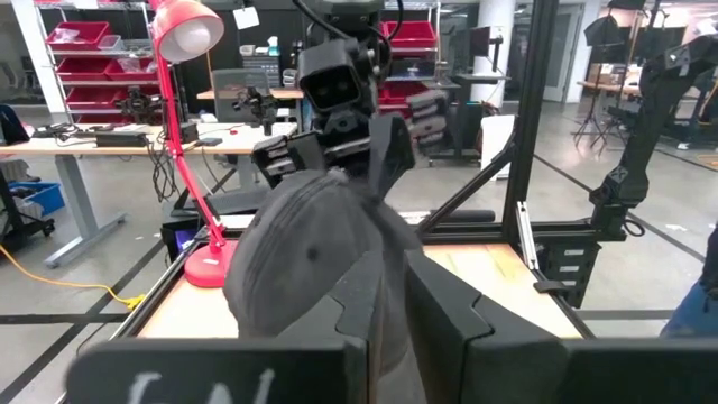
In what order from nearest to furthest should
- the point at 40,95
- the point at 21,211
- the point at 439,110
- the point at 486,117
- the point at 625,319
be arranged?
1. the point at 439,110
2. the point at 625,319
3. the point at 21,211
4. the point at 486,117
5. the point at 40,95

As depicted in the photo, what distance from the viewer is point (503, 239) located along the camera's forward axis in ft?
2.806

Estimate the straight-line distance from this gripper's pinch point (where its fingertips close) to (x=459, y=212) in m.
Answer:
0.876

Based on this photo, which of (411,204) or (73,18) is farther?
(73,18)

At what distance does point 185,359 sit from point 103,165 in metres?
5.225

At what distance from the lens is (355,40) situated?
0.983ft

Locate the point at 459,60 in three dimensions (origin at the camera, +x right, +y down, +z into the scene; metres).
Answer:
(1.017, -1.519, 3.780)

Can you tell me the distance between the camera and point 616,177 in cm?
84.5

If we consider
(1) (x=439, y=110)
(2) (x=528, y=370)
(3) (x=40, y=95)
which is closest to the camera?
(2) (x=528, y=370)

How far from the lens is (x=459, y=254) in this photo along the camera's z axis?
816 mm

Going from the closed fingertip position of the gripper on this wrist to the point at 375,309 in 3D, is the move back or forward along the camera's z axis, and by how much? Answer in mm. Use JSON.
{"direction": "back", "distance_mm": 37}

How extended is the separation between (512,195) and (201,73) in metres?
3.660

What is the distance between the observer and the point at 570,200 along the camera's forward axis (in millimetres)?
3180

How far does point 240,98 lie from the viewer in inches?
96.67

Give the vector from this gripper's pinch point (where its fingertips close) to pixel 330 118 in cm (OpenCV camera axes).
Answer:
(-3.9, -9.8, 21.9)

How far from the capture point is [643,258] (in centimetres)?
250.8

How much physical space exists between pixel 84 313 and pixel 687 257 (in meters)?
3.861

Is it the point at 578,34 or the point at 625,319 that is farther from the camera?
the point at 578,34

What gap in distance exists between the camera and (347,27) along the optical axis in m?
0.340

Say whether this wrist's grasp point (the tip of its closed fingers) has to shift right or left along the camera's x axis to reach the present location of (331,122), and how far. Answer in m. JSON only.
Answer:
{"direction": "left", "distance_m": 0.038}

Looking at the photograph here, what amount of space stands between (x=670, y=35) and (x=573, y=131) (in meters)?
1.382

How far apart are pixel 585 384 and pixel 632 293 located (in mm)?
2706

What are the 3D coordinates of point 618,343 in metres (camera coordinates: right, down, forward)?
(0.025, 0.014, 0.035)

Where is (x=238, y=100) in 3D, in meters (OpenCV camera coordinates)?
(-0.835, -0.709, 2.445)

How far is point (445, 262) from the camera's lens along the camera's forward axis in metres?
0.786

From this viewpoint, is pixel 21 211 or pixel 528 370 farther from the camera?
pixel 21 211

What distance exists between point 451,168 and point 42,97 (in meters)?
4.856
